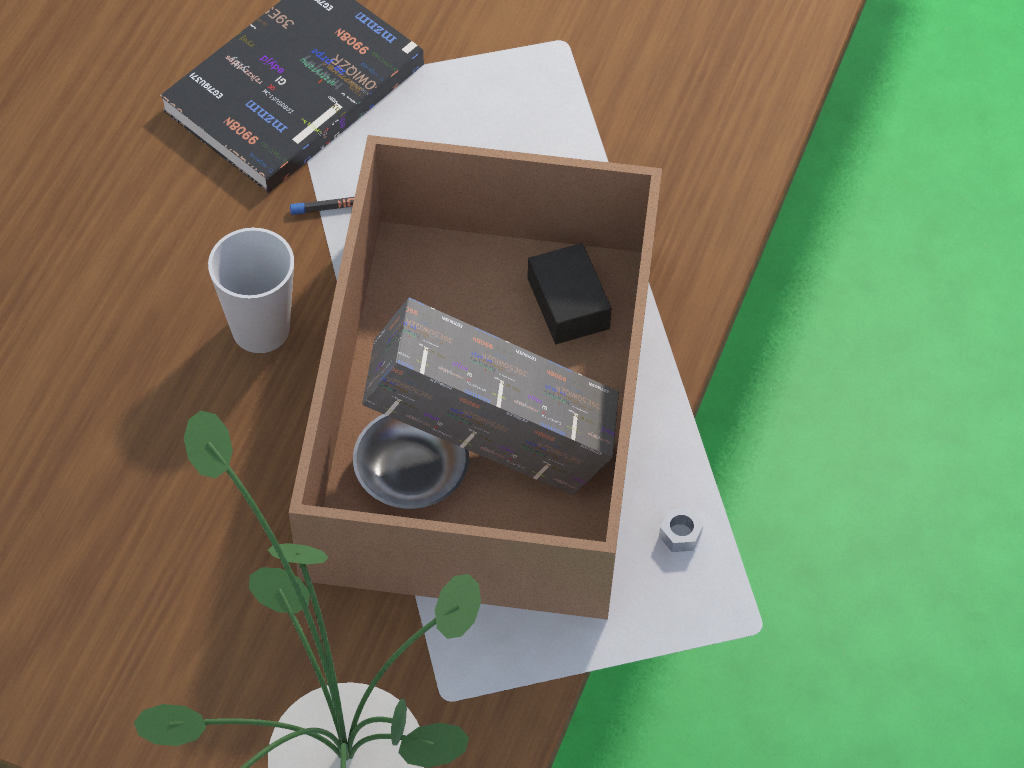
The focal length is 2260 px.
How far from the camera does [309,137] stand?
6.893 feet

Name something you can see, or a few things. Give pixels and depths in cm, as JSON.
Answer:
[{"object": "bowl", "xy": [407, 464], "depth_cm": 193.7}, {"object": "nut", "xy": [685, 520], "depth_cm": 191.1}]

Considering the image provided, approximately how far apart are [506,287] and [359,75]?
10.57 inches

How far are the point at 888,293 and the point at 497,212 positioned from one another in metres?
0.969

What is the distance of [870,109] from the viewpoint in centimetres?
302.8

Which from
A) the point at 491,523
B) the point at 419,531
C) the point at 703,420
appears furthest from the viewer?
the point at 703,420

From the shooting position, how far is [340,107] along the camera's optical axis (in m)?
2.120

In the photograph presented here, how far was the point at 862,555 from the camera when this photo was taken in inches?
105.32

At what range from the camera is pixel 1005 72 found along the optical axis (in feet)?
10.055

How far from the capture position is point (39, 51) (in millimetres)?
2180

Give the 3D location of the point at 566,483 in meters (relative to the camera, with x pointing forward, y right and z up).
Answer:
(1.904, 0.046, -0.084)

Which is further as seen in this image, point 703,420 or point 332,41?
point 703,420

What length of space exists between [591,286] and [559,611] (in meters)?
0.306

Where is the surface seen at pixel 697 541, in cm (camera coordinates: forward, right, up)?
(190.6, 15.7, -13.3)

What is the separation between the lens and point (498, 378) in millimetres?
1854

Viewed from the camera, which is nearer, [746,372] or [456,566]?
[456,566]

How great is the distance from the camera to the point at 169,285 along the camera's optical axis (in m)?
2.039

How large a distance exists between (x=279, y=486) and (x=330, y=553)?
12.2 centimetres
